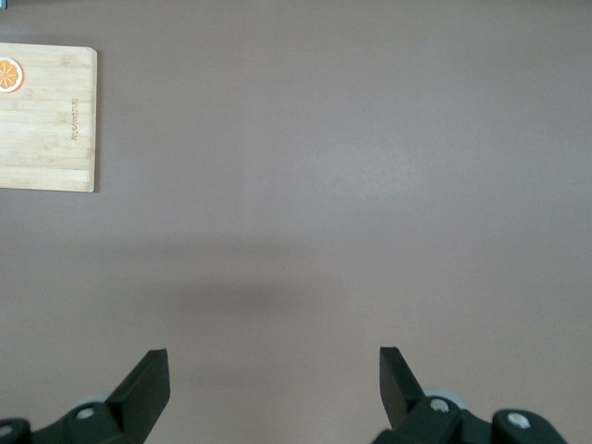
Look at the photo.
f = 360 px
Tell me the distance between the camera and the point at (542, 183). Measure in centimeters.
Approx. 59 centimetres.

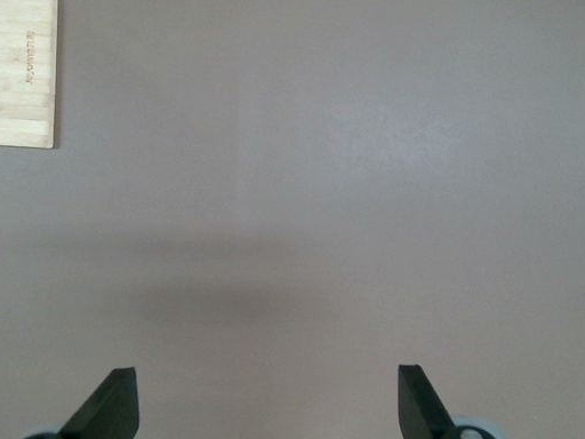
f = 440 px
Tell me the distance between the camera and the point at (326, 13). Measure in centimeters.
Approx. 59 centimetres.

